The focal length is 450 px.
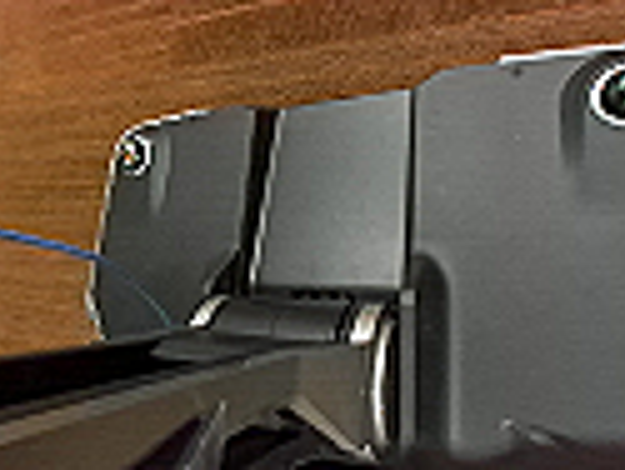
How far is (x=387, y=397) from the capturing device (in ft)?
1.14

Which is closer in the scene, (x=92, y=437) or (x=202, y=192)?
(x=92, y=437)

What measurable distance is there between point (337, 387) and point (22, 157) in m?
1.12

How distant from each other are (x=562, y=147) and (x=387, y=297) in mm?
202

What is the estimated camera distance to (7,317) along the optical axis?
1043 millimetres

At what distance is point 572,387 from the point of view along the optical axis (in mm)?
360

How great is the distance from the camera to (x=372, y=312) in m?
0.36

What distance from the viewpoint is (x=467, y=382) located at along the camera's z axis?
1.220 feet

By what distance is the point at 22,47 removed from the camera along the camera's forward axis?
1160 millimetres

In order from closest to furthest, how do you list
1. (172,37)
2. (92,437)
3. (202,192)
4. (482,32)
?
(92,437) < (202,192) < (482,32) < (172,37)

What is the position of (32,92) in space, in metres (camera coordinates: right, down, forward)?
(-0.711, -0.363, 1.117)

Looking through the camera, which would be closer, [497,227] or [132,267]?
[497,227]

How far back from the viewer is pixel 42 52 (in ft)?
3.67

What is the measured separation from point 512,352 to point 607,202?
0.14 metres

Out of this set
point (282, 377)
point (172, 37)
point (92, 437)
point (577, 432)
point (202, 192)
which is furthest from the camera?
point (172, 37)

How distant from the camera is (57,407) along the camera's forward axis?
146 millimetres

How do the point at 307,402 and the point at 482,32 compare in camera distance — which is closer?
the point at 307,402

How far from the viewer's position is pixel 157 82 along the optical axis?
942 mm

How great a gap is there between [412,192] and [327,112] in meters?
0.17

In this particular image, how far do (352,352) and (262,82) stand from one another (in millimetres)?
638

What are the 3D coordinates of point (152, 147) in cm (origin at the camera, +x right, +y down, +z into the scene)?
(-21.0, -11.5, 58.4)

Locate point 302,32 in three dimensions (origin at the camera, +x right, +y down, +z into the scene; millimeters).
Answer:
(-18, -365, 812)

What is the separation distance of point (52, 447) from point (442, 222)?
34.9 centimetres
